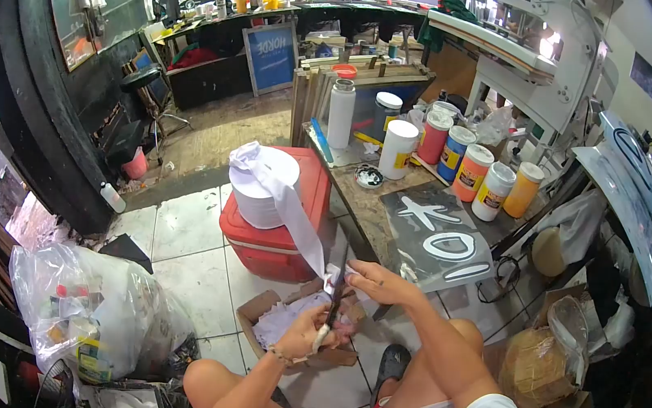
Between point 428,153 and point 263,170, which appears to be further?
point 428,153

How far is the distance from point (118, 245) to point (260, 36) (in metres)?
1.90

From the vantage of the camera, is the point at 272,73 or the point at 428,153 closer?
the point at 428,153

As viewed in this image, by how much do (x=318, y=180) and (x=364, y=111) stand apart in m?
0.32

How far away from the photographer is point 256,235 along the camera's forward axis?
2.423ft

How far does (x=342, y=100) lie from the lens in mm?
754

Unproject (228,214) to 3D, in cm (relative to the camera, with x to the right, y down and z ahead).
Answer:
(-31.0, 3.6, 76.1)

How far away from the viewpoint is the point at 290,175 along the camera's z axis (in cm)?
67.4

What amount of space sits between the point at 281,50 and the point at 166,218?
65.42 inches

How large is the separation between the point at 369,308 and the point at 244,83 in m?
1.95

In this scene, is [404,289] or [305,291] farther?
[305,291]

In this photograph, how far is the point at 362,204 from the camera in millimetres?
720

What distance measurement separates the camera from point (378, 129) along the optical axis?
864mm

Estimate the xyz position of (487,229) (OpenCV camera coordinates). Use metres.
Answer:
(0.499, 0.082, 0.655)

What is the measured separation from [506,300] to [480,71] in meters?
1.00

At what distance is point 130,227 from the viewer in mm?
1072

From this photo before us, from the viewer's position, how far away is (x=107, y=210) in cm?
106.0

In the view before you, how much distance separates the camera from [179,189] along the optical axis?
1.26m

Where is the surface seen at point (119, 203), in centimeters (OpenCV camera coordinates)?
(-120.5, 0.3, 109.9)

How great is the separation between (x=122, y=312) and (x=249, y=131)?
1500mm

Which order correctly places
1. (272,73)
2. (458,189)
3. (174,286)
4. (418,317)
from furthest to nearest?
(272,73) → (174,286) → (458,189) → (418,317)

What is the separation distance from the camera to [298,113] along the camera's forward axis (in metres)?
1.22

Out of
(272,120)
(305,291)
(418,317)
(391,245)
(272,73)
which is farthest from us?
(272,73)
